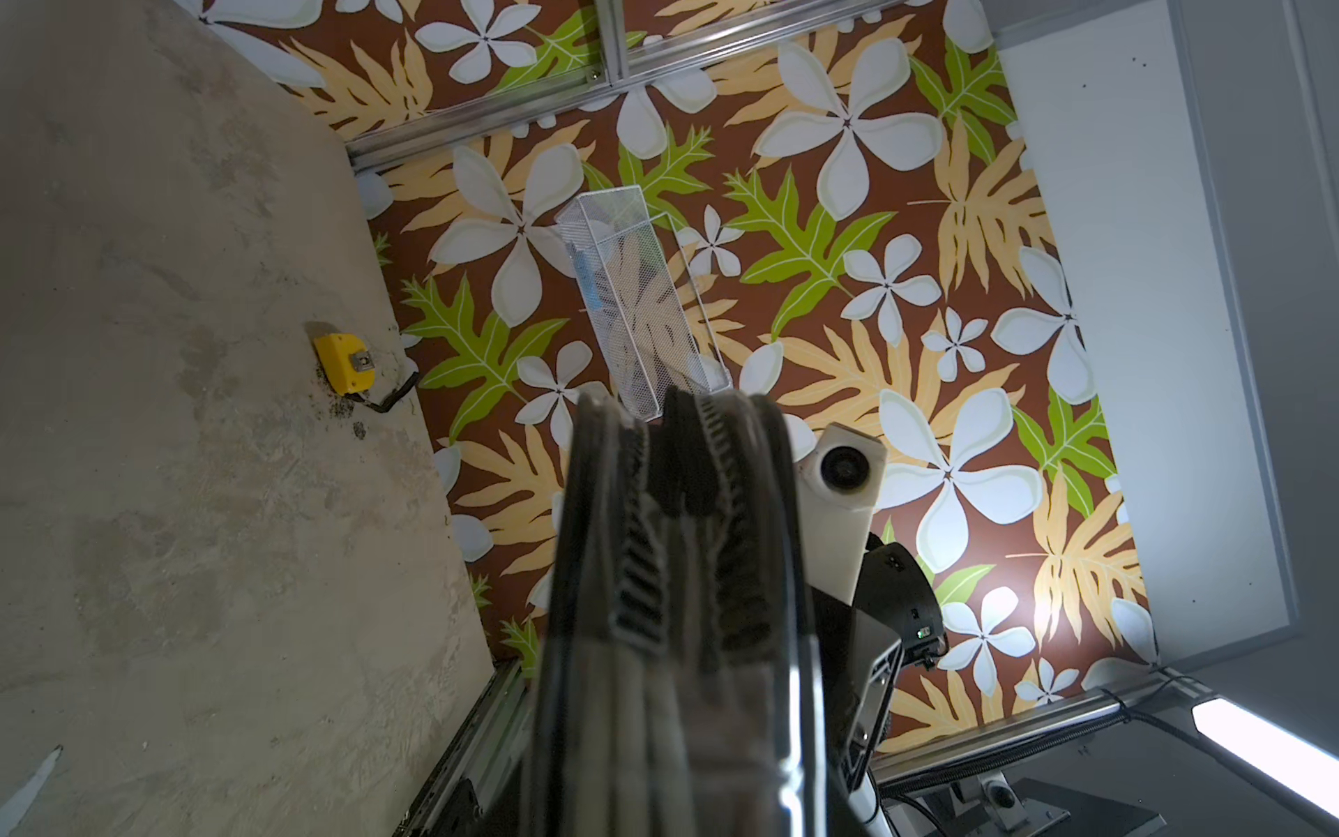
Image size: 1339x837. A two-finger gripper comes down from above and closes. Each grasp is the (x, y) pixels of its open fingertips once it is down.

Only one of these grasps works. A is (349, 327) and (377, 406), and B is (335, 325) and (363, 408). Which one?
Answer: B

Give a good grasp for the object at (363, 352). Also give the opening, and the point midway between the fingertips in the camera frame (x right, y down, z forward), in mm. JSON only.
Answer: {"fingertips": [[319, 325], [351, 407]], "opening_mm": 82, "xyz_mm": [-336, -44, 477]}

